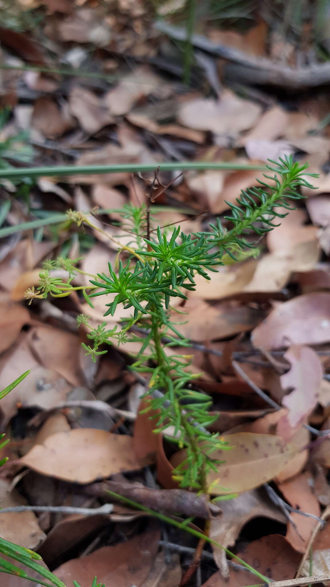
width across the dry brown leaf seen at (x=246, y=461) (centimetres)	3.6
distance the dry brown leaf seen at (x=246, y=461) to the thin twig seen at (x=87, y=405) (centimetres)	11.3
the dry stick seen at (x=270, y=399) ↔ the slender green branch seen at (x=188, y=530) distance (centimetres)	10.2
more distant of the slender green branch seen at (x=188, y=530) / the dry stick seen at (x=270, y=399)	dry stick
